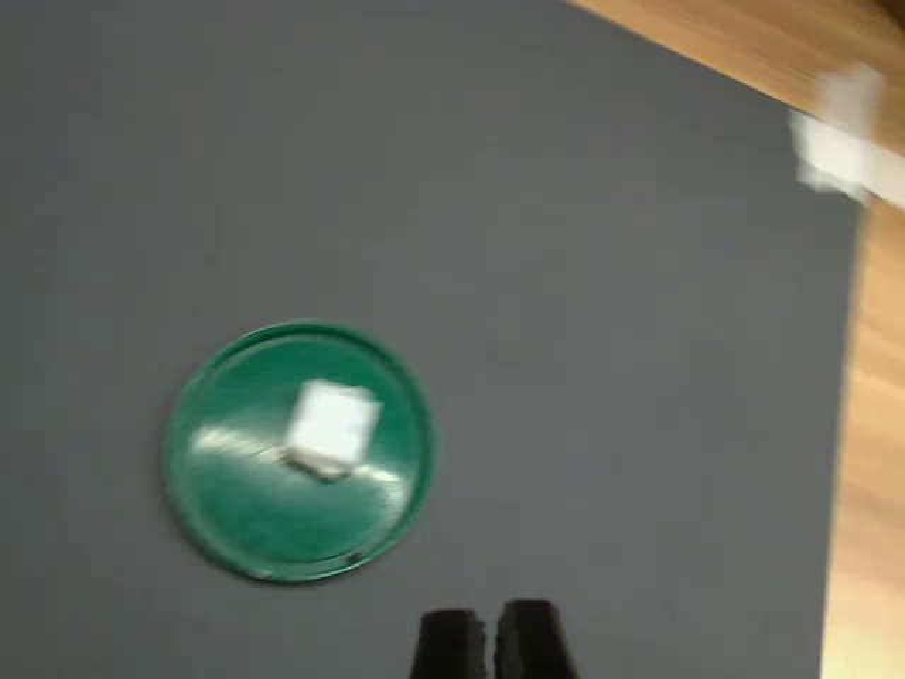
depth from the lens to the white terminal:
0.293 meters
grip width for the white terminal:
0.027 meters
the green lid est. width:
0.089 meters
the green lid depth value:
0.274 meters
